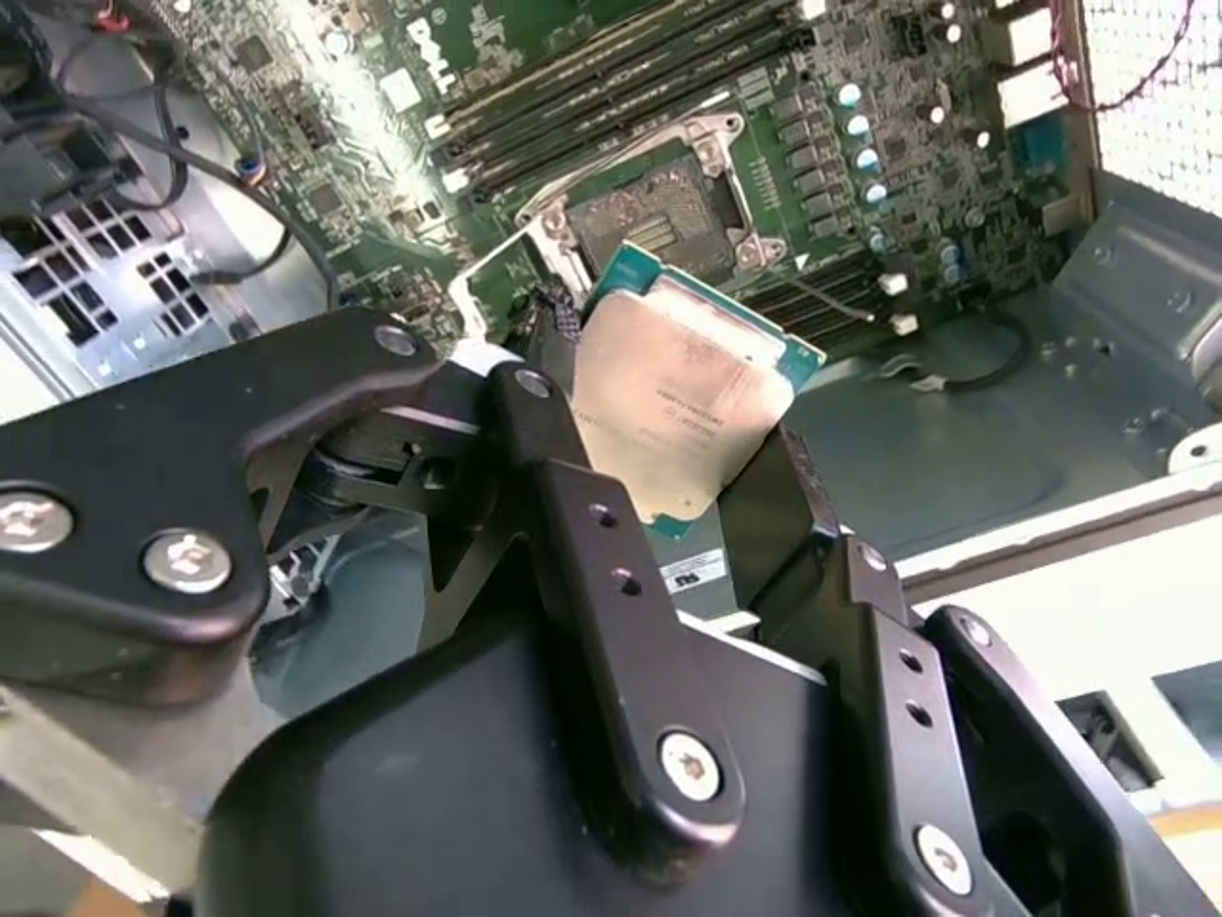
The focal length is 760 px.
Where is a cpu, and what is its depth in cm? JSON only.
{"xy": [686, 405], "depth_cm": 14.9}
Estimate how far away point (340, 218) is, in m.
0.329
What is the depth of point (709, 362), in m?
0.144
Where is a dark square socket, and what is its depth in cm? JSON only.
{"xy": [659, 205], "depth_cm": 31.9}
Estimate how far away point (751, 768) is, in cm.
7.7
